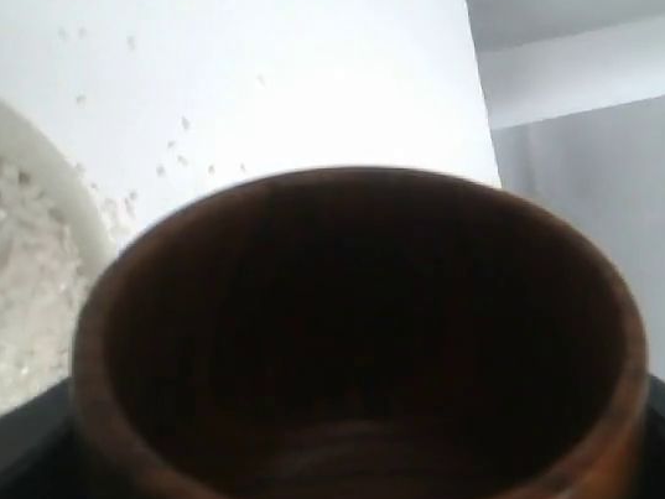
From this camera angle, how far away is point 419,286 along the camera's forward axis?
119mm

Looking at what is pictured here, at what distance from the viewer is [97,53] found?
251 millimetres

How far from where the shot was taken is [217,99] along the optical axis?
0.30m

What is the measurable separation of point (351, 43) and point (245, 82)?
0.10 m

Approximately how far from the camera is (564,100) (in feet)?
1.74

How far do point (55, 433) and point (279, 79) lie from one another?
10.70 inches

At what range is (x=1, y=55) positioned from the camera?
22.4 cm

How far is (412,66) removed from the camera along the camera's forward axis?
0.42 m

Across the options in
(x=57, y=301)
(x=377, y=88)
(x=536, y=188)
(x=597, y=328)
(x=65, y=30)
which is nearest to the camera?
(x=597, y=328)

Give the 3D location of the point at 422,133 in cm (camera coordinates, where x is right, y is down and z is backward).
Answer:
(6.4, -8.2, -42.8)

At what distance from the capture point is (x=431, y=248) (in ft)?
0.38

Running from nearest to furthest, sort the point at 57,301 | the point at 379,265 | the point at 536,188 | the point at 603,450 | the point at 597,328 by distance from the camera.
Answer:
1. the point at 603,450
2. the point at 597,328
3. the point at 379,265
4. the point at 57,301
5. the point at 536,188

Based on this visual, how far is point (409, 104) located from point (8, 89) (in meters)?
0.26

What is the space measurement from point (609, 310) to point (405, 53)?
0.36 m

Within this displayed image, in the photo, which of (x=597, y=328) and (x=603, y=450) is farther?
(x=597, y=328)

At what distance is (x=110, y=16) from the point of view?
0.26 meters

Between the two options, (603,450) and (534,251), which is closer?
(603,450)

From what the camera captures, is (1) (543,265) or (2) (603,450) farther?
(1) (543,265)

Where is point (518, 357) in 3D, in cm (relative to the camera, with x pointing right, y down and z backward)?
(3.4, 2.0, -11.1)

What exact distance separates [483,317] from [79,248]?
0.13 meters

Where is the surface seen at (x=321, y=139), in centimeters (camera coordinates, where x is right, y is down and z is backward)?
(-0.6, -6.3, -34.9)

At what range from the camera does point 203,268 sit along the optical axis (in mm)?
106

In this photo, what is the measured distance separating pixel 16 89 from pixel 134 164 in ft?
0.17
